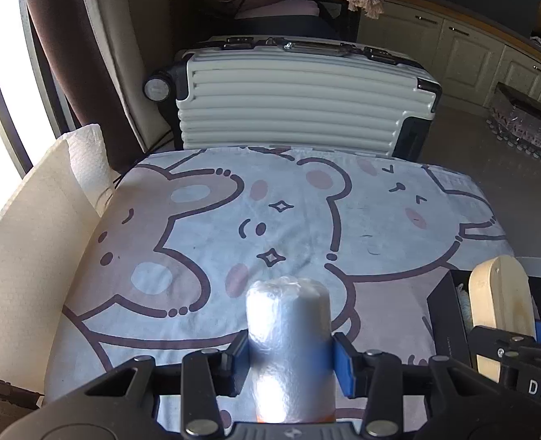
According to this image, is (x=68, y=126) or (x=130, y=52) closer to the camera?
(x=130, y=52)

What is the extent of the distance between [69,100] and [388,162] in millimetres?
601

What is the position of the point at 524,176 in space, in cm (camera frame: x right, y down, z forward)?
(105.2, -23.9, 95.8)

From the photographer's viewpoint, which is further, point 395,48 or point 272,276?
point 395,48

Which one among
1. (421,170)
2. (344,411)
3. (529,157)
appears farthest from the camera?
(529,157)

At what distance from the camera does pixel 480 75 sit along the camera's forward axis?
1100 millimetres

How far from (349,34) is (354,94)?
840mm

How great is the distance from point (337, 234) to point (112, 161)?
18.48 inches

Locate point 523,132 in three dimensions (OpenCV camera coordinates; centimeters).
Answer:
(114.0, -46.8, 102.4)

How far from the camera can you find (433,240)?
439 millimetres

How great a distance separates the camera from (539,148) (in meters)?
1.039

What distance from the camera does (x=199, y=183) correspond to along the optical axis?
1.718ft

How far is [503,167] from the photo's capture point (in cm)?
97.3

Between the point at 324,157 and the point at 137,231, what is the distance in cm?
35.1

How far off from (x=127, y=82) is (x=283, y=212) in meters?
0.357

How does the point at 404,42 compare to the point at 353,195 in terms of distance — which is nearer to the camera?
the point at 353,195

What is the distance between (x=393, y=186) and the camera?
1.722ft

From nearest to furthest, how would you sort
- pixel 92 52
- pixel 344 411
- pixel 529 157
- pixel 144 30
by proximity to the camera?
pixel 344 411, pixel 92 52, pixel 144 30, pixel 529 157

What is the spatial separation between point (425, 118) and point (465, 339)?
425 mm

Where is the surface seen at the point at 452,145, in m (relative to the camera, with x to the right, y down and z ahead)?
(0.691, -0.314, 1.017)

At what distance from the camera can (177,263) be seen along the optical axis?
408 millimetres

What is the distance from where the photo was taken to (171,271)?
0.400 meters

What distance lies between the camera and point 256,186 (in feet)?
1.689
